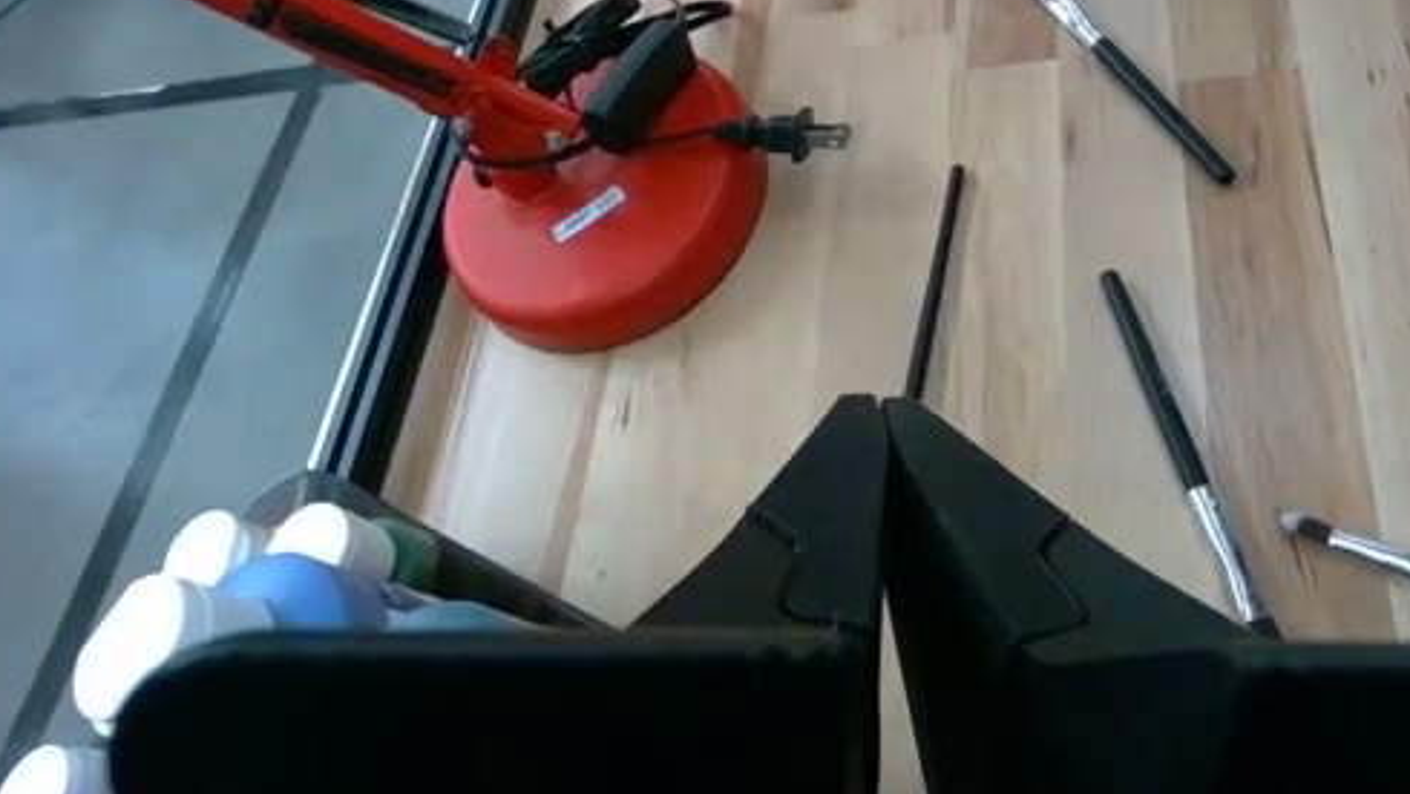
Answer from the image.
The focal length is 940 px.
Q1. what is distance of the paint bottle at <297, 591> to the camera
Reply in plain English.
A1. Somewhere near 20.3cm.

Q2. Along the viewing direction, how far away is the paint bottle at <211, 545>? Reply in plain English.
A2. It's 26.3cm away.

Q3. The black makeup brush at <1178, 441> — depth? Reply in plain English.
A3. Maybe 29.1cm.

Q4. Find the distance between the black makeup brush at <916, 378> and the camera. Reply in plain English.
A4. Roughly 33.2cm.

